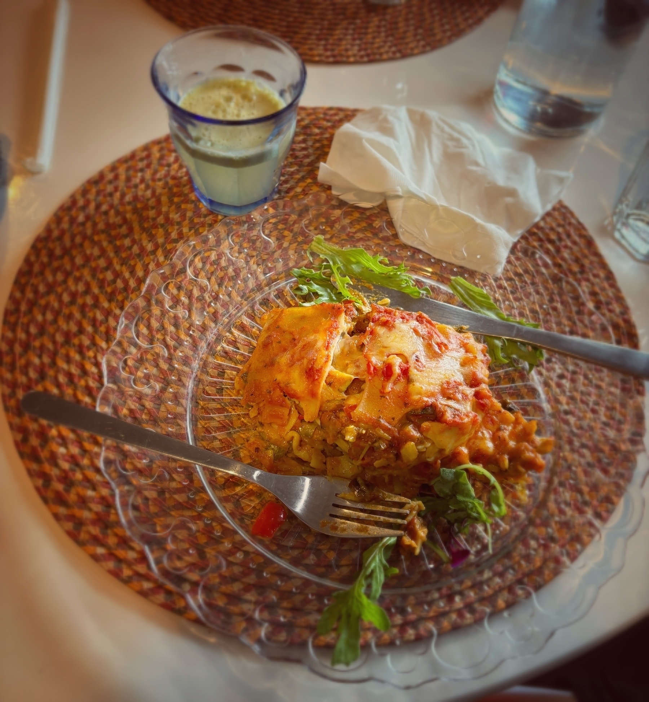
[request] Let's figure out how wide the plate of lasagna at x=367, y=426 is. Spell it out.
[reply] Twenty-six centimetres
[request] Width of the clear glass plate at x=304, y=561 greater than 50 centimetres? (Y/N)
[reply] N
[request] i wonder if the glass tumbler in background at x=231, y=143 is wider than 10 centimetres
(Y/N)
[reply] N
[request] length the metal fork please
Spell it out.
[reply] Eighteen centimetres
